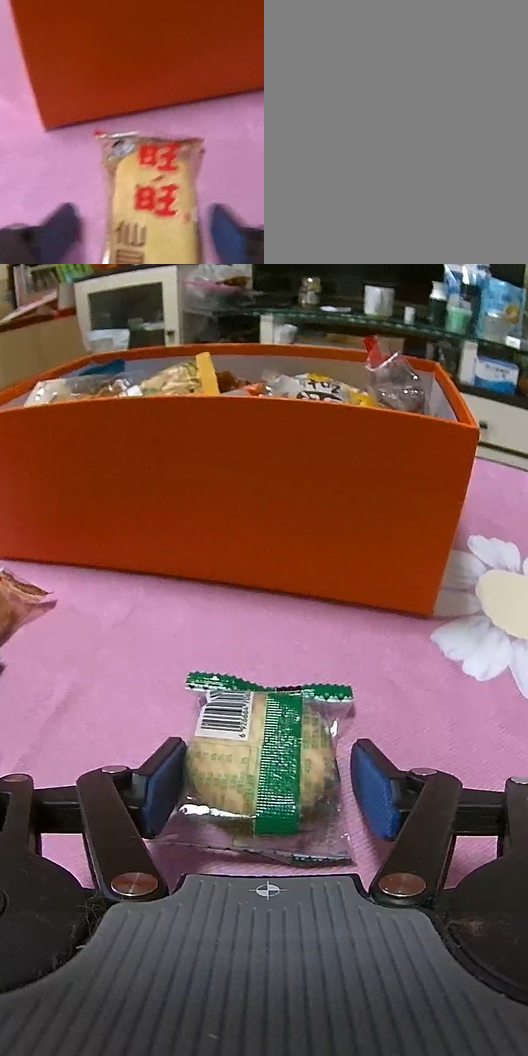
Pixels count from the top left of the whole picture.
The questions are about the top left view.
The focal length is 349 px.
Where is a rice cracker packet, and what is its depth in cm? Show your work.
Location: (154, 223)
Opposite edges: (107, 219), (198, 220)
Span in pixels = √((198 − 107)² + (220 − 219)²) = 91 px
Physical span ≈ 3.8 cm
Distance = focal length × physical span ÷ span in pixels = 349 × 3.8 ÷ 91 = 14.6 cm
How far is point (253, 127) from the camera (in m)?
0.209
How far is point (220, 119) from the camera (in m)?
0.212
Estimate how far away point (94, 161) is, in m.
0.190
